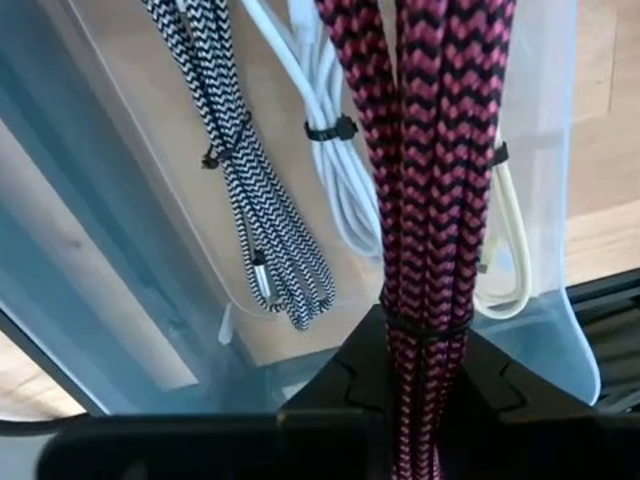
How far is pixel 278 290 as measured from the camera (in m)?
0.180

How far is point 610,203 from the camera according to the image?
0.174 m

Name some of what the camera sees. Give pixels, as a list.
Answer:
- white cable (336,175)
- clear plastic bin (542,200)
- bundled pink-and-black braided cable (435,160)
- black-and-white braided cable (248,200)

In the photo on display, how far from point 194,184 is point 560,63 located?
13.8 cm

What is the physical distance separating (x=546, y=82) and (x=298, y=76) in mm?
88

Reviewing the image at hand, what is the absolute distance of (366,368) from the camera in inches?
2.78

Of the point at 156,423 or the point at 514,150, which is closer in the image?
the point at 156,423

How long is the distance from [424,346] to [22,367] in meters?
0.209

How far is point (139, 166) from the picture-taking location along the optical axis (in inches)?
6.20

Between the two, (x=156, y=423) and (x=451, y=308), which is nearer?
(x=156, y=423)

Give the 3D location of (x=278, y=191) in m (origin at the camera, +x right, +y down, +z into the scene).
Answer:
(-0.015, -0.017, 0.157)

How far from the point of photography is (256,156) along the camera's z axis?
14.6 cm

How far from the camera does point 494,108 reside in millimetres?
58

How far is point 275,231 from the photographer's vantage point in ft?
0.531

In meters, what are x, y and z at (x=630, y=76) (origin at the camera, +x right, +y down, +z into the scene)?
(0.111, -0.059, 0.144)

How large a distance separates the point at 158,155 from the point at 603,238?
0.190 metres

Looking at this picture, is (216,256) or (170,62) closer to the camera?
(170,62)

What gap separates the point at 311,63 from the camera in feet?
0.402
